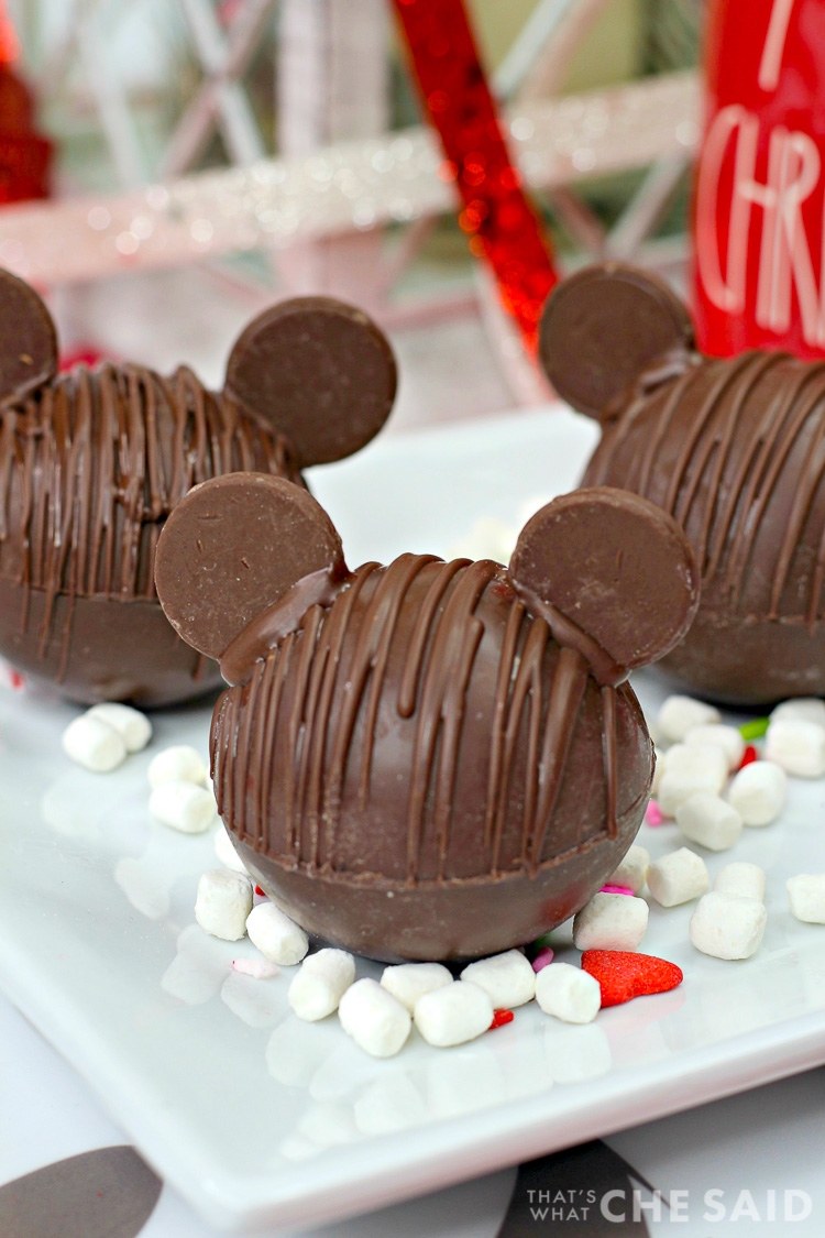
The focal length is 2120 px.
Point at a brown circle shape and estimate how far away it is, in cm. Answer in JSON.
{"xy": [239, 555], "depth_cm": 30.4}
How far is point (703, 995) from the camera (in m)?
0.304
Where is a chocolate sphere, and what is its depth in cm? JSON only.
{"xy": [427, 711], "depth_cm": 29.1}
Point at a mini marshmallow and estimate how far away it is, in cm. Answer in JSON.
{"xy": [374, 1019], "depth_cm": 29.0}
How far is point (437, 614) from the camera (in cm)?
29.7
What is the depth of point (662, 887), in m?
0.327
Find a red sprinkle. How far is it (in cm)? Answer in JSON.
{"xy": [628, 974], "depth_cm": 30.6}
